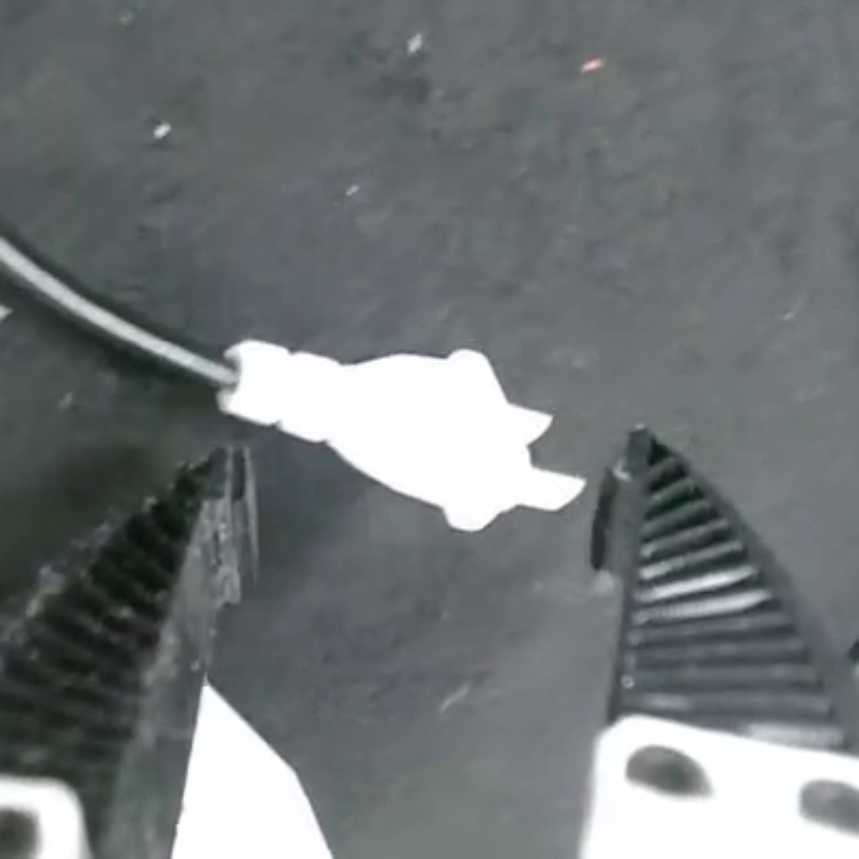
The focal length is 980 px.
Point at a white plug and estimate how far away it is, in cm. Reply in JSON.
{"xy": [400, 426], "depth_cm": 15.0}
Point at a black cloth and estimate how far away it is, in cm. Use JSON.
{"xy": [562, 18], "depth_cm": 13.1}
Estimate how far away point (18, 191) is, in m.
0.109
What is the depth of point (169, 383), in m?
0.128
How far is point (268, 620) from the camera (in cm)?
15.7
